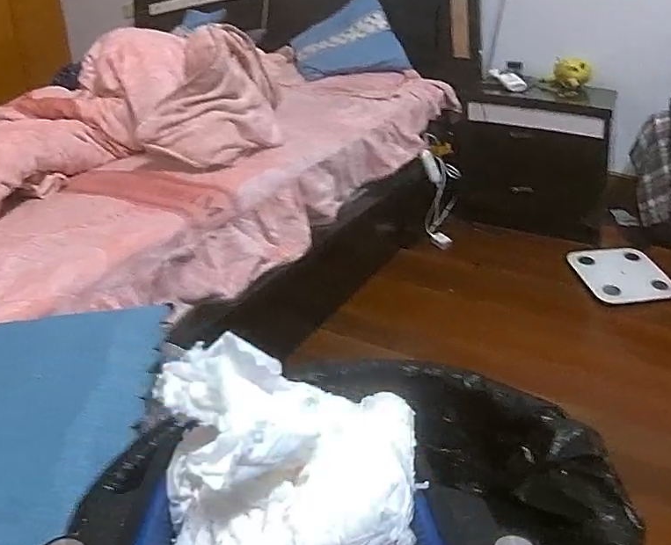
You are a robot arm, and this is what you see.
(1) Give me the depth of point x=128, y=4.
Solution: Somewhere near 279.2 cm.
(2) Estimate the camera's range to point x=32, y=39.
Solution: About 298.4 cm.
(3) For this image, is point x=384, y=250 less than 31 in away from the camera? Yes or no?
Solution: no
